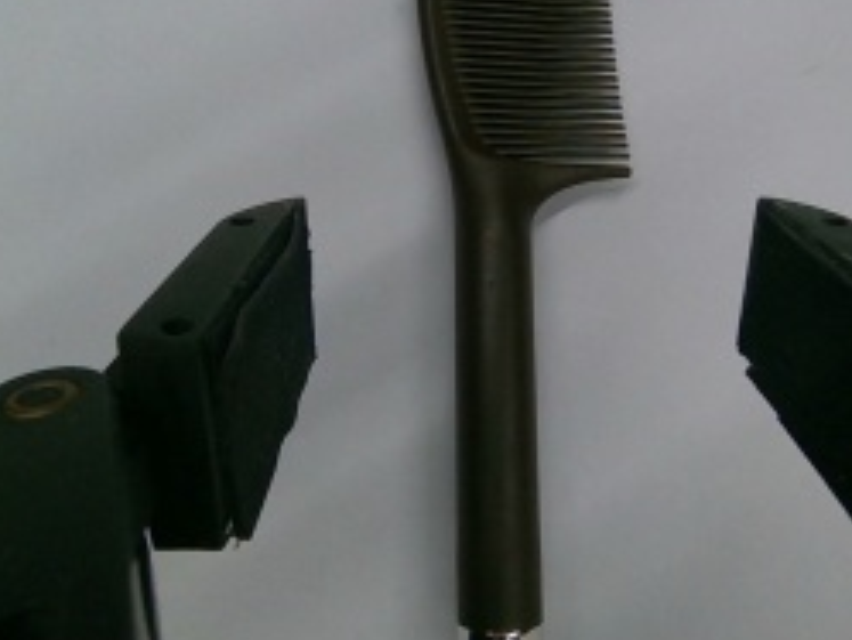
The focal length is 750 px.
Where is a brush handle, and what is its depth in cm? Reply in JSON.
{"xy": [501, 549], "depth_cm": 16.1}
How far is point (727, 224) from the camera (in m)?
0.195
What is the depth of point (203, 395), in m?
0.072
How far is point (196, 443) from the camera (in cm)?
7.4
